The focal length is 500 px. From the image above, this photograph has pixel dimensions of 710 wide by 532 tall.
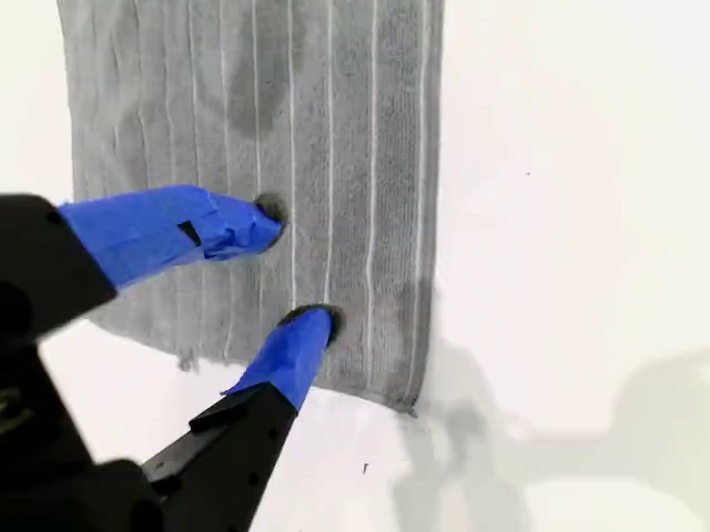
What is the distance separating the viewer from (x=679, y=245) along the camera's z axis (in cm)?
16.9

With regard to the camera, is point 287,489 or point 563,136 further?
point 287,489

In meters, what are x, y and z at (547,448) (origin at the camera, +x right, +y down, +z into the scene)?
(0.074, 0.072, 0.197)

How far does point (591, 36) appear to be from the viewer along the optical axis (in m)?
0.182

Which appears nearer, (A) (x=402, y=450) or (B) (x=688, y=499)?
(B) (x=688, y=499)

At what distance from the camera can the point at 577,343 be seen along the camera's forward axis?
19.0cm

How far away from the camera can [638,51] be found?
174 millimetres

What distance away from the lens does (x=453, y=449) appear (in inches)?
8.56

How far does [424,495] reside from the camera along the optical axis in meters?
0.223

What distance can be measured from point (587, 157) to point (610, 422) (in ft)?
0.320

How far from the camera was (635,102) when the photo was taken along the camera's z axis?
6.90 inches

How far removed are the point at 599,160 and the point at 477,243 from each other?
55 millimetres

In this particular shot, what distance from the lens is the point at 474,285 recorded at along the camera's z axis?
0.214 meters

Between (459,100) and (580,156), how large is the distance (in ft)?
0.184

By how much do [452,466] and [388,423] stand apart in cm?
3.4

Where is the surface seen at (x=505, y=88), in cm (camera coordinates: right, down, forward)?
(5.9, -7.1, 20.2)

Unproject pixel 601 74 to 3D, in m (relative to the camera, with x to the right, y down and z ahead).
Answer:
(0.087, -0.068, 0.181)

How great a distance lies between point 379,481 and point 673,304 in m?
0.145

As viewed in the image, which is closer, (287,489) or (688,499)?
(688,499)

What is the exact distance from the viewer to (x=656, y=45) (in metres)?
0.170

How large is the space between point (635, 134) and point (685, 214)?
3.2 cm
